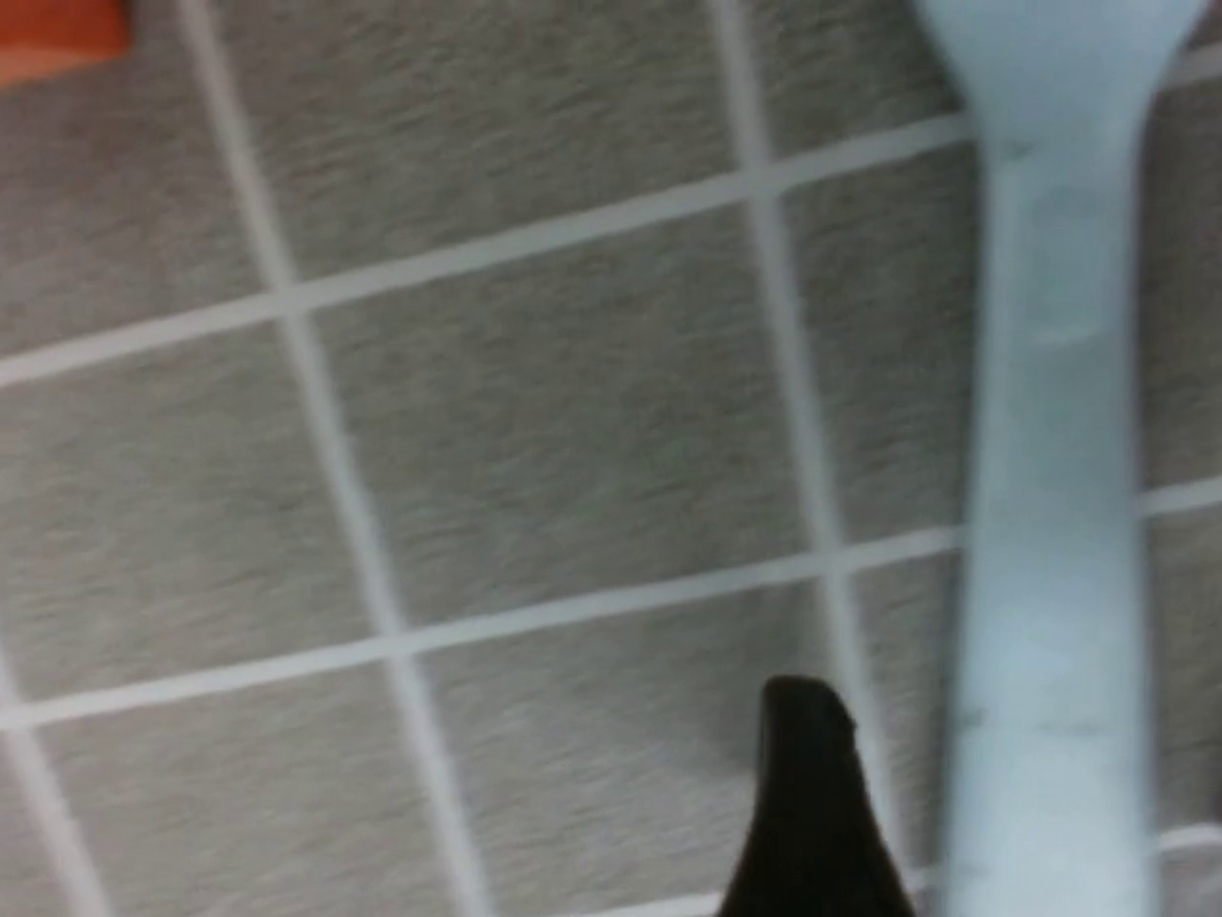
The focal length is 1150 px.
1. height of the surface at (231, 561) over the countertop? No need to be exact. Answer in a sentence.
It's 0 centimetres up.
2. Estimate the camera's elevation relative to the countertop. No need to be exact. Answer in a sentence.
It's 12 centimetres up.
